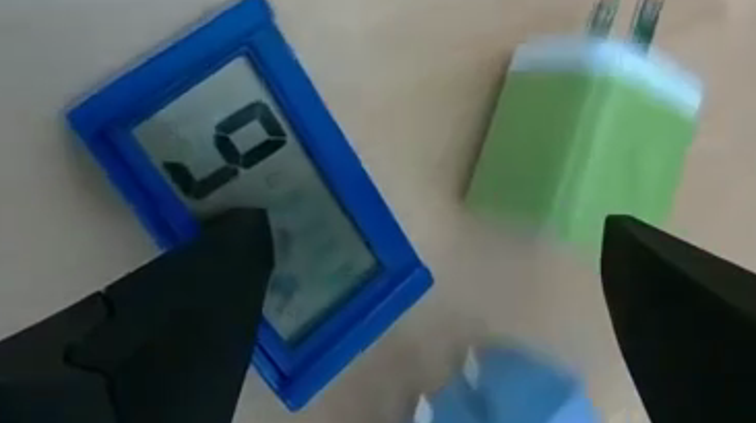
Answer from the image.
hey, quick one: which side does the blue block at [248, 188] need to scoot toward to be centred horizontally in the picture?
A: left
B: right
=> B
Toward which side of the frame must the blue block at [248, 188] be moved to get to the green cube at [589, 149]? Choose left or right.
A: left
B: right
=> B
